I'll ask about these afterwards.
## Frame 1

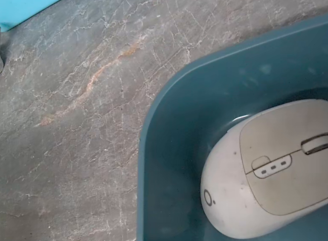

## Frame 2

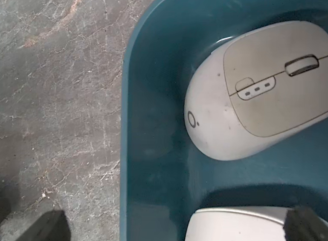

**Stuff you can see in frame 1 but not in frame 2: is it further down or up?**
up

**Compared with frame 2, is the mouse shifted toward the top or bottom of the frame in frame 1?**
bottom

